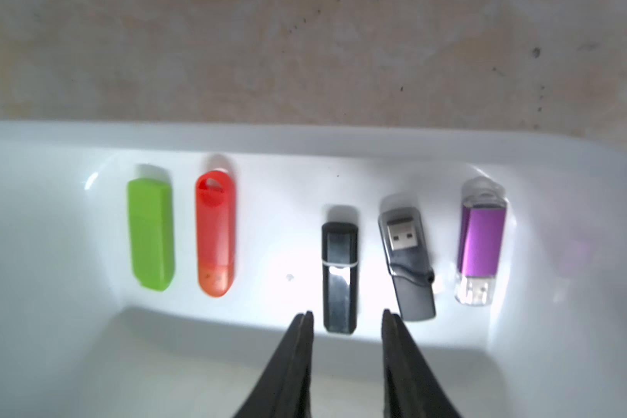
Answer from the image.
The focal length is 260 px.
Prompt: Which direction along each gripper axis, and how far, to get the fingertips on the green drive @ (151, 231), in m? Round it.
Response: 0.10 metres left, 0.01 metres up and 0.05 metres forward in the gripper frame.

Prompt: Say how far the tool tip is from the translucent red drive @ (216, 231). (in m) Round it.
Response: 0.08 metres away.

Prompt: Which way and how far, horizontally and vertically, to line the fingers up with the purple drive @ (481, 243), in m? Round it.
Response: Move the gripper 0.07 metres right and 0.01 metres up.

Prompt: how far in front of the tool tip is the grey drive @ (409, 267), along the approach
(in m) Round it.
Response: Still 0.03 metres.

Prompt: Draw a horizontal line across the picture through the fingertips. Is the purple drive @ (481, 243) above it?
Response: Yes.

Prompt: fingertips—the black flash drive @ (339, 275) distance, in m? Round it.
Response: It measures 0.04 metres.

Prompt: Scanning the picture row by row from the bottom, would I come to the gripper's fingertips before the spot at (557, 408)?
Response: No.

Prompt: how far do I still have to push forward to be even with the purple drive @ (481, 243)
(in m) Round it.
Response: 0.03 metres forward.

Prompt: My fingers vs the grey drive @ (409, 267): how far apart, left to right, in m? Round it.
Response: 0.03 metres right, approximately.

